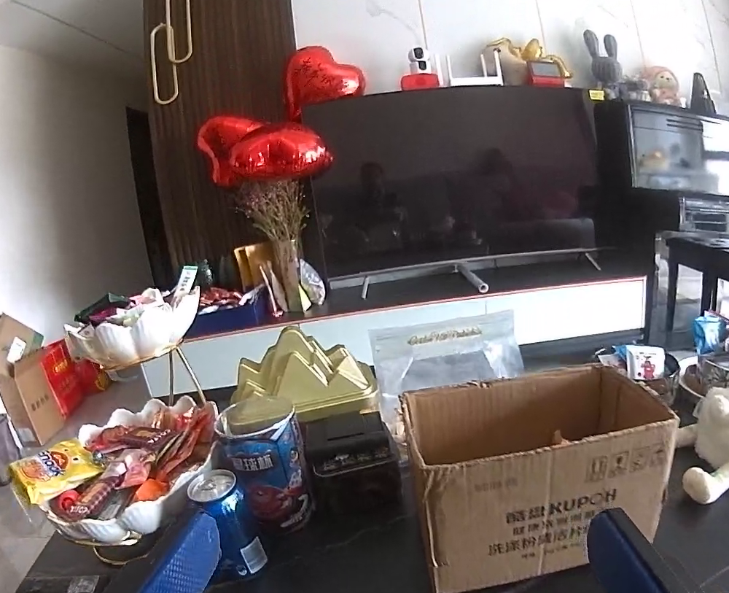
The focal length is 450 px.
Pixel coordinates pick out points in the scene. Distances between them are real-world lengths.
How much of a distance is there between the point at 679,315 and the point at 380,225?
1593mm

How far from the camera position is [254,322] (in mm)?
1546

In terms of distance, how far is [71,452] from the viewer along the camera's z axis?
1.591 ft

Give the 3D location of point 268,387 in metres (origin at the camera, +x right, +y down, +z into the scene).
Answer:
(-0.129, 0.118, 0.581)

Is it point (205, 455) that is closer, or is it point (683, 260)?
point (205, 455)

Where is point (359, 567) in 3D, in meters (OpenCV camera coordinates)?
(-0.009, 0.277, 0.402)

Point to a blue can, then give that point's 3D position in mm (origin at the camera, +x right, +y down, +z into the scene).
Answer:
(229,521), at (-137, 212, 382)

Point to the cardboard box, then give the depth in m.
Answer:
[538,481], 0.311 m

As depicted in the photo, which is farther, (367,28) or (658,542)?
(367,28)

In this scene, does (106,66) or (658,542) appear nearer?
(658,542)

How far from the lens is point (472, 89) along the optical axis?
1600 millimetres

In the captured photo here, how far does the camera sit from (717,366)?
540 millimetres

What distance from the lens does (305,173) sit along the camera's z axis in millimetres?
1543

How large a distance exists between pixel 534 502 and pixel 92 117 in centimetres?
379.4

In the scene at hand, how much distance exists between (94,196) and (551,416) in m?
3.465

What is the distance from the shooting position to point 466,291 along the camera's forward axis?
1560mm

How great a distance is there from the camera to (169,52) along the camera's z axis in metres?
1.581

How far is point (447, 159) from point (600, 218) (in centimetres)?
71.2

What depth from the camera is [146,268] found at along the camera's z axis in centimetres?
366.5
